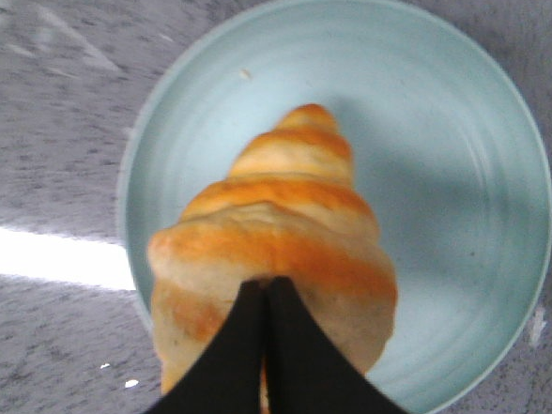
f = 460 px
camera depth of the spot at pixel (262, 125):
23 cm
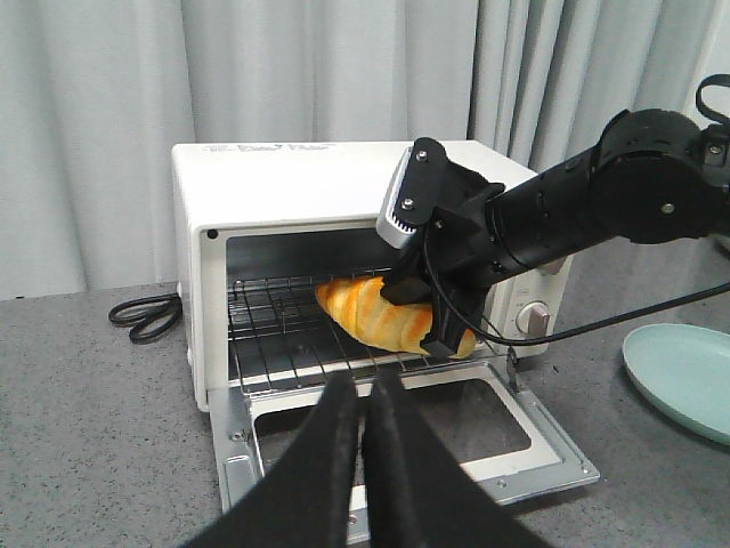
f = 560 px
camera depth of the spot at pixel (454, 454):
47 cm
